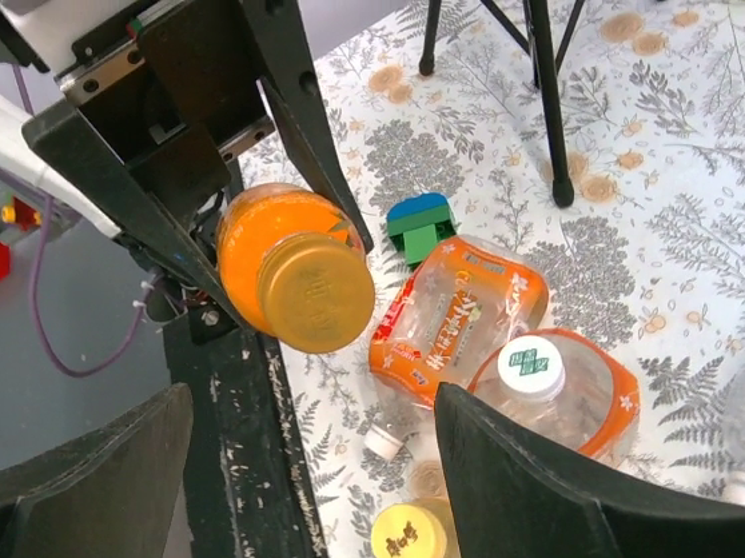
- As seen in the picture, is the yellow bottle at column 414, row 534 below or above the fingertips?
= Below.
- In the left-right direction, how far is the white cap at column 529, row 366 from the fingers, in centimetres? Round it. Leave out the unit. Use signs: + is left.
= -10
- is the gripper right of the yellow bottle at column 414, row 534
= No.
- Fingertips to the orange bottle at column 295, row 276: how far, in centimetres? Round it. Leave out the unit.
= 4
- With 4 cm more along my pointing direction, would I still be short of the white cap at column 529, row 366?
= Yes.
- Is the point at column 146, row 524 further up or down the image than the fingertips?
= Down.
